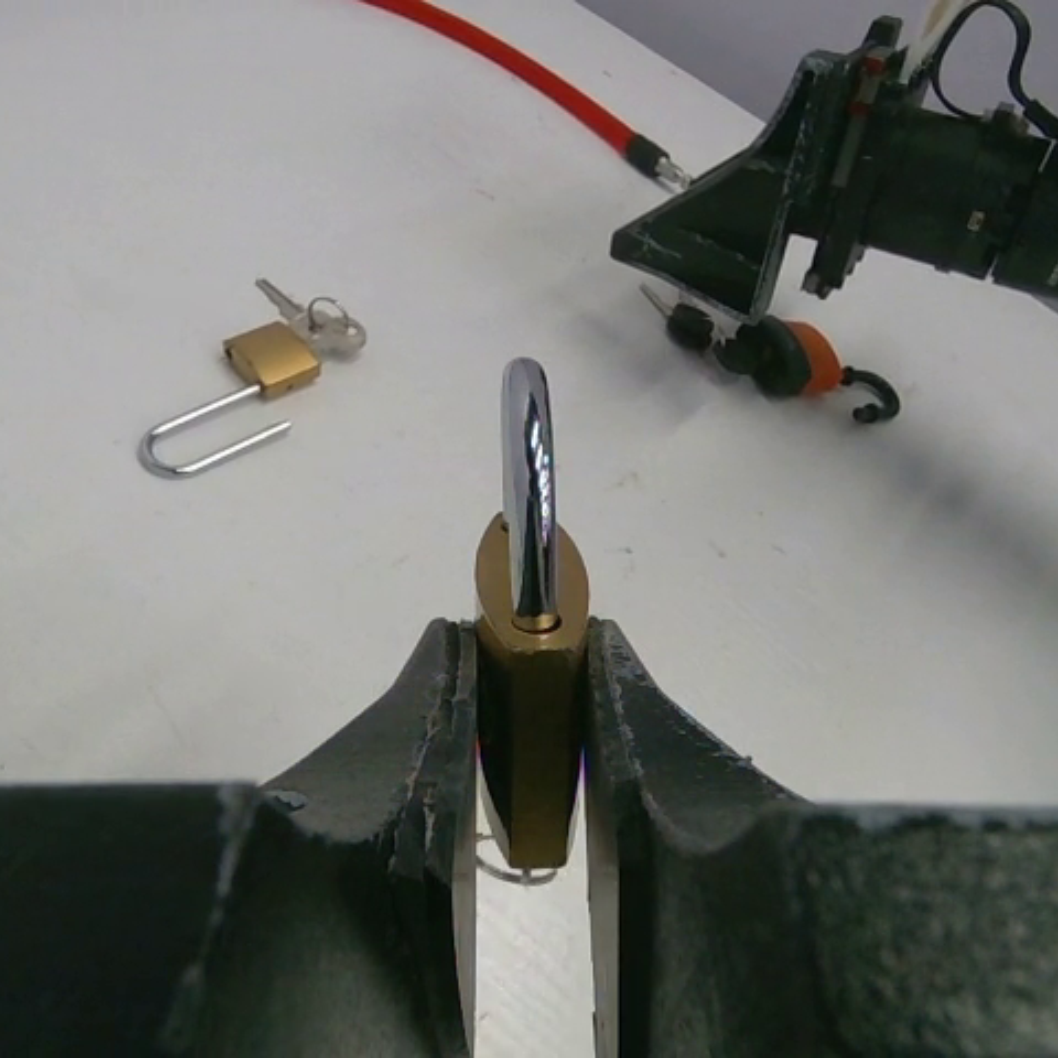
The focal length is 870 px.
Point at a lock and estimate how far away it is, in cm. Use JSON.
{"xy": [530, 574], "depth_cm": 11.4}
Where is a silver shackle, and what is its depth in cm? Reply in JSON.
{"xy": [530, 479], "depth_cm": 11.3}
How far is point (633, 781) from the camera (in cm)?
8.1
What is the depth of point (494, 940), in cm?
24.4
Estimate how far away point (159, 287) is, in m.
0.363
